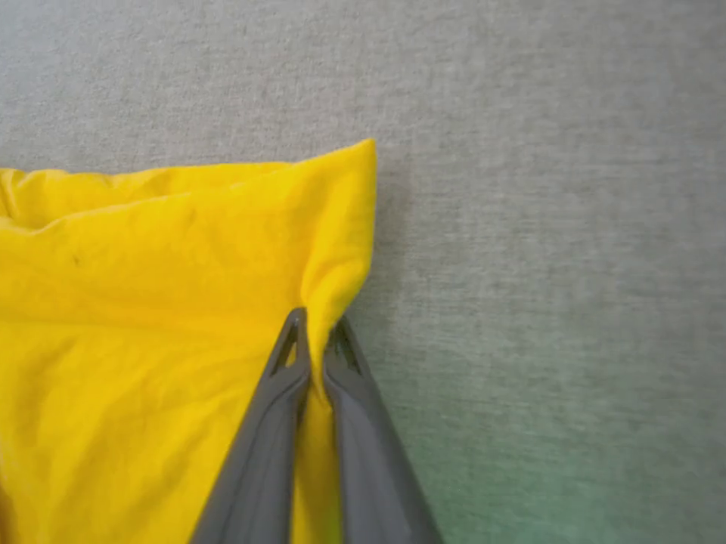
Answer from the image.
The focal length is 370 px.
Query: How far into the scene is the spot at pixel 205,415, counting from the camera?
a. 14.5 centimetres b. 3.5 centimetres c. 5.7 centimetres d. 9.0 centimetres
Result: d
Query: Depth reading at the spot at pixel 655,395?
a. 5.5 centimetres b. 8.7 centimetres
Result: b
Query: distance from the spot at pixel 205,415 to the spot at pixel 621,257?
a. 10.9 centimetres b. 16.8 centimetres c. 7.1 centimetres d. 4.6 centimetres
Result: a
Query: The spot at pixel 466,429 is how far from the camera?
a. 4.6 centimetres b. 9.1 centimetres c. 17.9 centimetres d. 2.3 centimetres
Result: b
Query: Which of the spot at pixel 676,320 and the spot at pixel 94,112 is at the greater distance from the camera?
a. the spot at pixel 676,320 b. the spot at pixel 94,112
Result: b
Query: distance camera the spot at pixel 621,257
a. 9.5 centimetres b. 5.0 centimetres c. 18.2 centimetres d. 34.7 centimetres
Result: a
